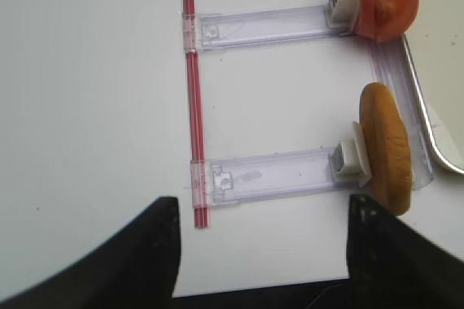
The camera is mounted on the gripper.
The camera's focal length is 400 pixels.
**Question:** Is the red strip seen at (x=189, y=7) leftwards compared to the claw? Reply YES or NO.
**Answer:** YES

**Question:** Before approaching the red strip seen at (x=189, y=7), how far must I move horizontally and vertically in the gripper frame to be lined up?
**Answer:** 66 mm left; 41 mm up

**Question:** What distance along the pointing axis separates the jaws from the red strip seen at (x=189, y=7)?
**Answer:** 293 mm

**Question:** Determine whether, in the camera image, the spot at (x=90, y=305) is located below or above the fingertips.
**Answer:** below

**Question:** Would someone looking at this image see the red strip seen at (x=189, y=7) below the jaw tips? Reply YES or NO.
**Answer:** NO

